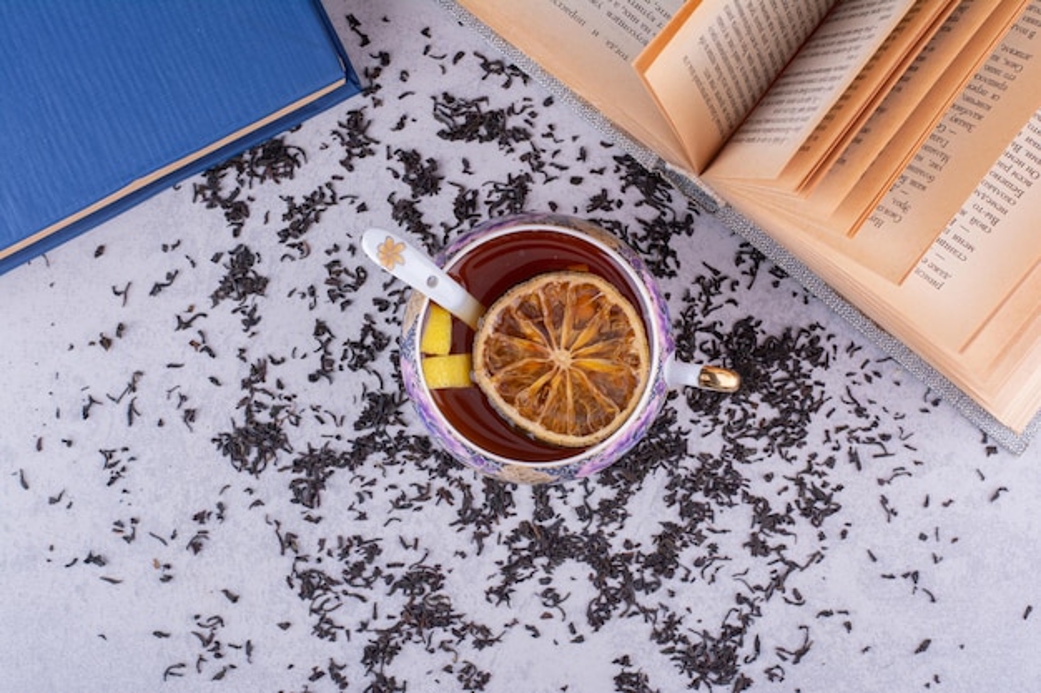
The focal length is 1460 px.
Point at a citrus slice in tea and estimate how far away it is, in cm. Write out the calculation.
Pixel: (562, 358)
Endpoints: (494, 303), (631, 412)
Size in the image = √((631 − 494)² + (412 − 303)²) = 175 px
True size ≈ 6.1 cm
Depth = focal length × true size / size in the image = 1460 × 6.1 / 175 = 50.9 cm
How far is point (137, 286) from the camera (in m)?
0.623
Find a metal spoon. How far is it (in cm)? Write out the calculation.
Pixel: (421, 273)
Endpoints: (365, 231), (479, 318)
Size in the image = √((479 − 365)² + (318 − 231)²) = 143 px
True size ≈ 4.8 cm
Depth = focal length × true size / size in the image = 1460 × 4.8 / 143 = 49.0 cm
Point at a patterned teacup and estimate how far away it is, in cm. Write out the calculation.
Pixel: (488, 283)
Endpoints: (458, 459), (617, 240)
Size in the image = √((617 − 458)² + (459 − 240)²) = 271 px
True size ≈ 9.7 cm
Depth = focal length × true size / size in the image = 1460 × 9.7 / 271 = 52.3 cm
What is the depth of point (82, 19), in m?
0.549
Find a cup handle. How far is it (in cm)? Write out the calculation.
Pixel: (700, 376)
Endpoints: (666, 371), (740, 383)
Size in the image = √((740 − 666)² + (383 − 371)²) = 75 px
True size ≈ 2.7 cm
Depth = focal length × true size / size in the image = 1460 × 2.7 / 75 = 52.6 cm
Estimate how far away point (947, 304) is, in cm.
52.4
